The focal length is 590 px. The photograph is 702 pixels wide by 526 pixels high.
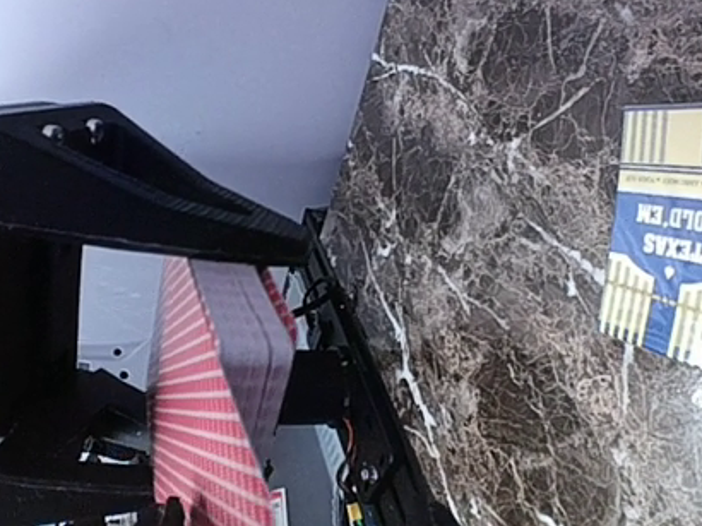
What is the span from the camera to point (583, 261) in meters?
0.259

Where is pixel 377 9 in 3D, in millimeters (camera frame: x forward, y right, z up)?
(513, 28, 235)

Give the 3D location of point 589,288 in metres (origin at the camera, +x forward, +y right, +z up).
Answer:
(0.255, 0.110, -0.012)

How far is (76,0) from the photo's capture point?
430mm

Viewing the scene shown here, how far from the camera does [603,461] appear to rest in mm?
234

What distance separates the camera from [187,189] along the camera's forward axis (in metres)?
0.145

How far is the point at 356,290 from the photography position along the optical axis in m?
0.494

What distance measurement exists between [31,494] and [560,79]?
28.3cm

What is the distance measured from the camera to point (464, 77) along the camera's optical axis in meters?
0.356

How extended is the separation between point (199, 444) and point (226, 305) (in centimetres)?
2.6

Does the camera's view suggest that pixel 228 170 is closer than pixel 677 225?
No

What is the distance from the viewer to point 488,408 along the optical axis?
0.316 m

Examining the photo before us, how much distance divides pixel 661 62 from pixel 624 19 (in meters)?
0.033

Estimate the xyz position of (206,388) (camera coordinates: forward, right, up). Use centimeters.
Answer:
(9.7, -2.5, -2.2)

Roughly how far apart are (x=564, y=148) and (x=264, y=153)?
14.09 inches

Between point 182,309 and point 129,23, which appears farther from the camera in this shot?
point 129,23

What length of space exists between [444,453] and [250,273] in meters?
0.273

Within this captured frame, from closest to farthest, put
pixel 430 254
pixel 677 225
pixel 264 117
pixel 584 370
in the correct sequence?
1. pixel 677 225
2. pixel 584 370
3. pixel 430 254
4. pixel 264 117

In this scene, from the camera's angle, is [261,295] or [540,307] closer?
[261,295]

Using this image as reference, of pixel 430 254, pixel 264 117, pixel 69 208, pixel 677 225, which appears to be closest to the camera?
pixel 69 208

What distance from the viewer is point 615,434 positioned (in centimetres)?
23.0

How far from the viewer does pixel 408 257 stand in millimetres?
416

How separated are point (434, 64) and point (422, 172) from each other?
7.7 centimetres
